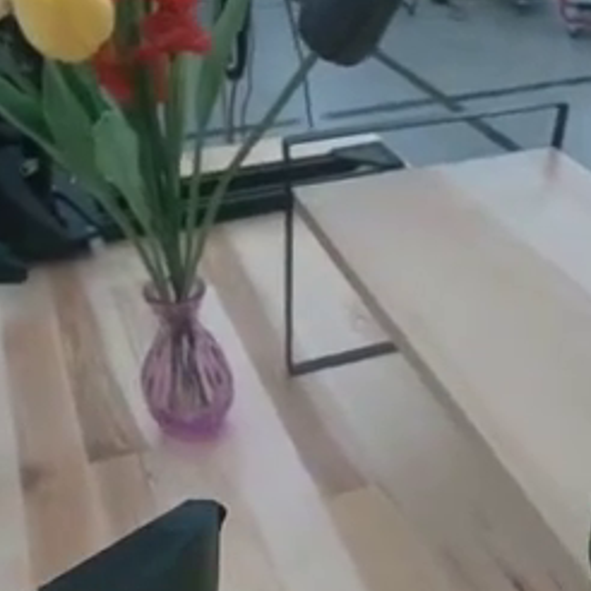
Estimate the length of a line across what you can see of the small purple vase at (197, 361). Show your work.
Physical size ~ 5.2 cm
Opposite edges: (145, 361), (227, 361)
Size in the image = 227 - 145 = 82 px
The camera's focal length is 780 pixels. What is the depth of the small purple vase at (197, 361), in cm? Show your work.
Depth = focal length * physical size / size in the image = 780 * 5.2 / 82 = 49.5 cm
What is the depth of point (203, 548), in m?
0.094
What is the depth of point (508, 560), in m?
0.455
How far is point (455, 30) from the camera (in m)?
4.046
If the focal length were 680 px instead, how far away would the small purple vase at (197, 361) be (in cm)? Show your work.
Depth = focal length * physical size / size in the image = 680 * 5.2 / 82 = 43.1 cm
